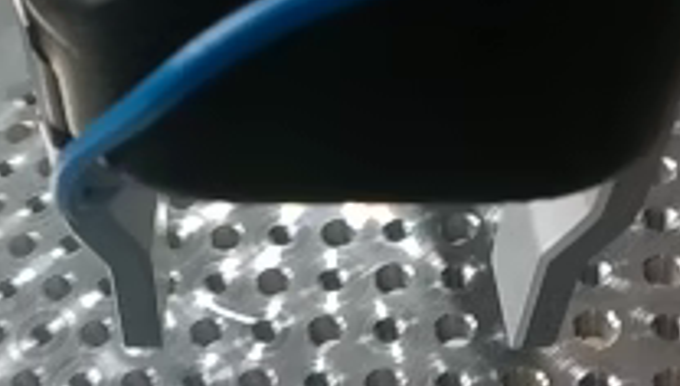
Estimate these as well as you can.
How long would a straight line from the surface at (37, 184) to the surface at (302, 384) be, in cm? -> Best guess: 10 cm.
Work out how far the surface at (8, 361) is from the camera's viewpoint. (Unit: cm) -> The surface at (8, 361) sits about 23 cm away.
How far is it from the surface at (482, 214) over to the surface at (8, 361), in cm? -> Straight line: 12 cm.
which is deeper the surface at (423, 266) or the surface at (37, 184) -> My answer is the surface at (37, 184).
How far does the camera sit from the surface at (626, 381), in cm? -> Close to 20 cm.
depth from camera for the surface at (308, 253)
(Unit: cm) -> 24 cm, roughly.
